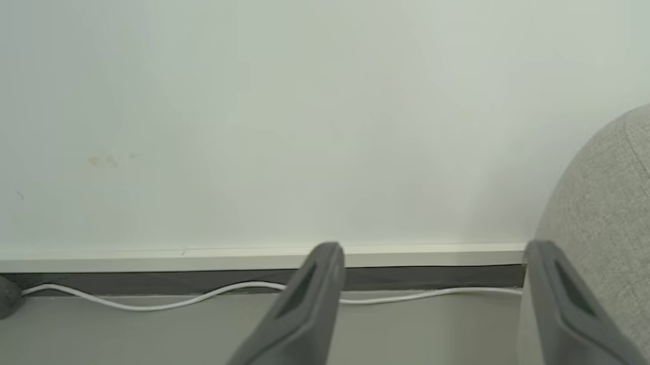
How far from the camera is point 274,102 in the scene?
0.461 metres

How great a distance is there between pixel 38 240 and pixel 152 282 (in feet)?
0.459

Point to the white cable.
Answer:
[420,294]

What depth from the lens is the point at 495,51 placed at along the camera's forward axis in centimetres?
39.3

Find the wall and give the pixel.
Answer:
[285,23]

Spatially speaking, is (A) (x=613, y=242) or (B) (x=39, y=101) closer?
(A) (x=613, y=242)

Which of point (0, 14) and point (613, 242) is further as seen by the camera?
point (0, 14)

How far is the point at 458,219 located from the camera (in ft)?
1.632

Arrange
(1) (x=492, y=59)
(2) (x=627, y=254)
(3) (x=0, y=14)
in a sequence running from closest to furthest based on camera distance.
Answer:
(2) (x=627, y=254) < (1) (x=492, y=59) < (3) (x=0, y=14)

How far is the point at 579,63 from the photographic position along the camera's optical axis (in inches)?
15.08

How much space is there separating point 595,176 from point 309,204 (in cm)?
33.1

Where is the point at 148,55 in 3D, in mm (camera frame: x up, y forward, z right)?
(112, 457, -152)

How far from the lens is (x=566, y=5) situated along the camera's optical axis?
1.182 feet

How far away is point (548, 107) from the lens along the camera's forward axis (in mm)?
410

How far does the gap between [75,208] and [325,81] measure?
0.334 metres

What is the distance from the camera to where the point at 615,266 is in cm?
18.5

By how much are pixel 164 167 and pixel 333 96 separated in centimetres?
20.0

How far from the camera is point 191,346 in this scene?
540 millimetres

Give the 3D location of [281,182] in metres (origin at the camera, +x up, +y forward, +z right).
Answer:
(-0.001, 0.511, -0.043)
